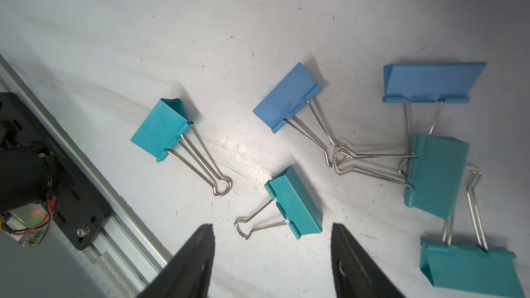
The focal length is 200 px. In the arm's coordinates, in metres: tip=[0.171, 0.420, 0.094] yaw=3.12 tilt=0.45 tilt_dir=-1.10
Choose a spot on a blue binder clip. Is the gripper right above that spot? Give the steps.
Blue binder clip: at (299, 211)
Going straight down, the gripper lands at: (290, 186)
Offset right in the image ≈ 0.007 m
Offset up in the image ≈ -0.019 m
Image right, in the arm's axes = (cos(yaw), sin(yaw)) = (cos(3.12), sin(3.12)) = (-1.000, 0.022)
Image up, in the arm's axes = (-sin(yaw), cos(yaw)) = (-0.022, -1.000)
Move = offset right × image right + offset up × image up = 0.007 × (-1.000, 0.022) + (-0.019) × (-0.022, -1.000) = (-0.007, 0.019) m
Goal = tip + move = (0.171, 0.420) + (-0.007, 0.019) = (0.164, 0.439) m
Distance to move = √((-0.007)² + 0.019²) = 0.02025 m
Lined up (within 0.02 m)? 0.02025 ≥ 0.02, so no
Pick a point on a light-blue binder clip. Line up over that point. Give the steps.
Light-blue binder clip: at (166, 126)
Going straight down, the gripper lands at: (290, 186)
Offset right in the image ≈ -0.112 m
Offset up in the image ≈ 0.042 m
Image right, in the arm's axes = (cos(yaw), sin(yaw)) = (cos(3.12), sin(3.12)) = (-1.000, 0.022)
Image up, in the arm's axes = (-sin(yaw), cos(yaw)) = (-0.022, -1.000)
Move = offset right × image right + offset up × image up = -0.112 × (-1.000, 0.022) + 0.042 × (-0.022, -1.000) = (0.111, -0.044) m
Goal = tip + move = (0.171, 0.420) + (0.111, -0.044) = (0.282, 0.376) m
Distance to move = √(0.111² + (-0.044)²) = 0.119 m
Lined up already (within 0.02 m)? 0.119 ≥ 0.02, so no
